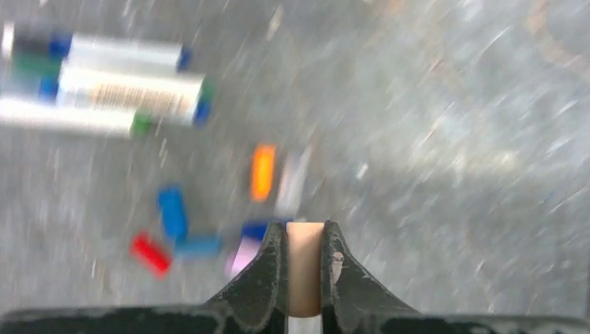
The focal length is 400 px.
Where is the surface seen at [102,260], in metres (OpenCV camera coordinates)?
(-0.135, 0.066, 0.285)

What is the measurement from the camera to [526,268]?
27.3cm

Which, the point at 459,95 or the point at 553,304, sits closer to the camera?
the point at 459,95

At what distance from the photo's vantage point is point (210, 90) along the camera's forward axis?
0.259 metres

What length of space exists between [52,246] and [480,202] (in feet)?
0.975

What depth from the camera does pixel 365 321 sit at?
3.4 centimetres

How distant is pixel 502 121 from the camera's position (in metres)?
0.255

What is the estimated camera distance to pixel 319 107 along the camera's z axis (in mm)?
259

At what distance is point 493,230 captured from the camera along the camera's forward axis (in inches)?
10.59

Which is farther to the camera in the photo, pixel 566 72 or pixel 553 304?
pixel 553 304

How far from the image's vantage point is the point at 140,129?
0.259m

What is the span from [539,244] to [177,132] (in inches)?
10.15

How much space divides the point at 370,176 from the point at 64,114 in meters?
0.199

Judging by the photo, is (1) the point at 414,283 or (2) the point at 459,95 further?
(1) the point at 414,283

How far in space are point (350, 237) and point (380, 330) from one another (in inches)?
9.67

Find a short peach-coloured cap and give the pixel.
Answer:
(305,275)

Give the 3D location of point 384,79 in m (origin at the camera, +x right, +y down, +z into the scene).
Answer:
(0.057, -0.055, 0.253)

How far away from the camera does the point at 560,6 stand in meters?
0.241
